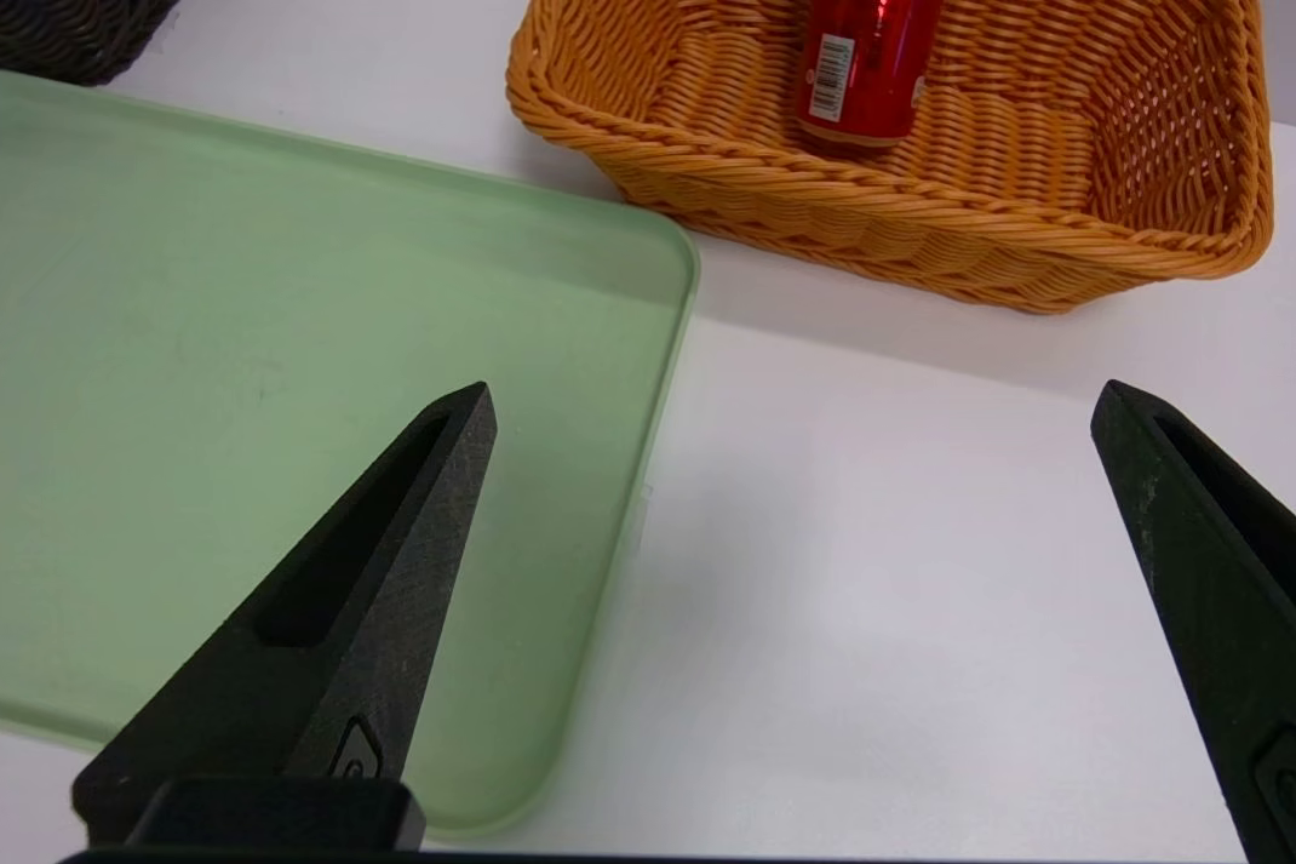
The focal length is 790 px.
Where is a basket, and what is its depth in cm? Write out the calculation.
Pixel: (911, 229)
Edges: (588, 157), (1271, 157)
Size in the image = 1271 - 588 = 683 px
Physical size ≈ 26.3 cm
Distance = focal length × physical size / size in the image = 790 × 26.3 / 683 = 30.4 cm
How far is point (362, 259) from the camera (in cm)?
36.0
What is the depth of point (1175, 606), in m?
0.095
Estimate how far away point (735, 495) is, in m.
0.325
